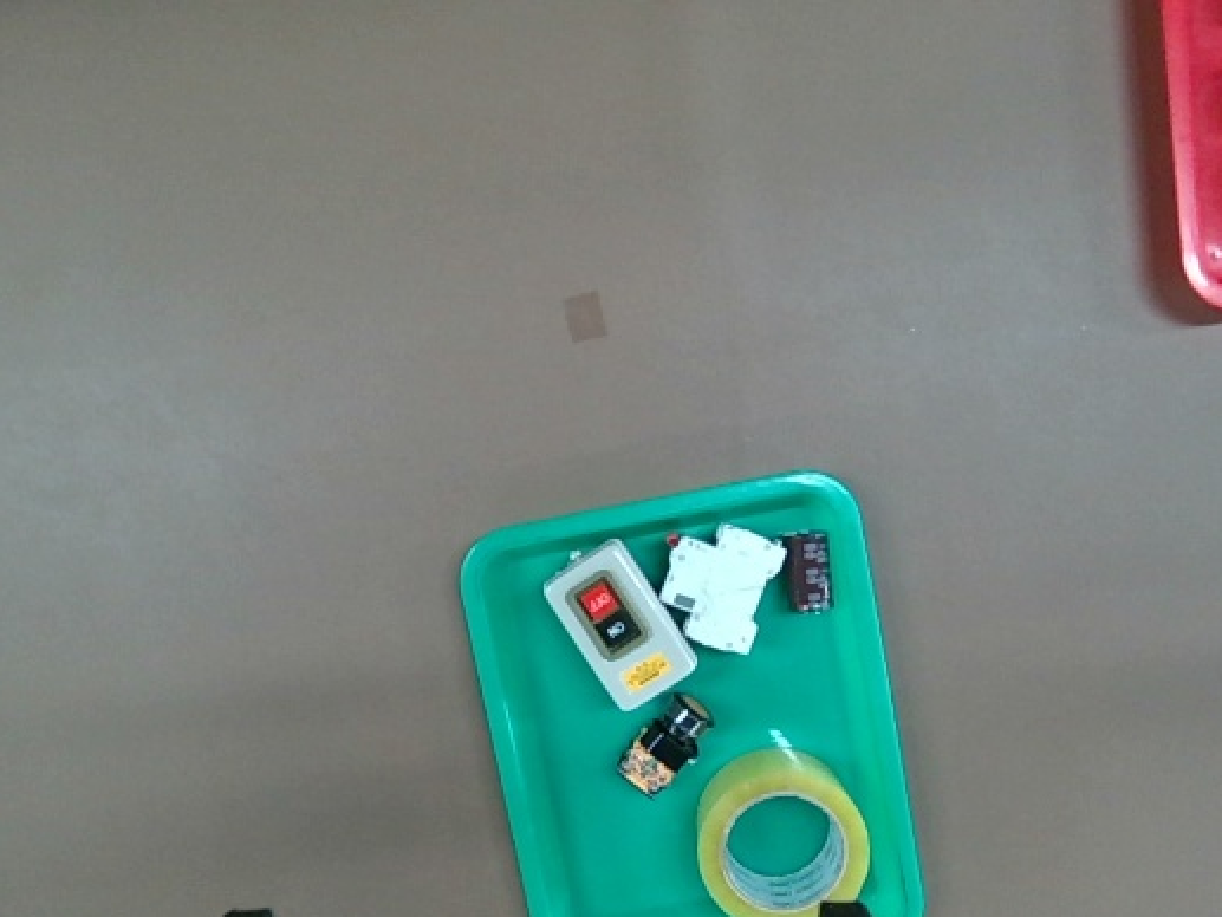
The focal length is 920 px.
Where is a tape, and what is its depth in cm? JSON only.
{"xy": [722, 887], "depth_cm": 59.4}
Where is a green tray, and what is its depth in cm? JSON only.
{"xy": [556, 781], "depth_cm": 63.8}
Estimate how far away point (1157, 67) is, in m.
0.567
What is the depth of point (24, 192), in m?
0.605
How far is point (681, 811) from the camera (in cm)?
63.7
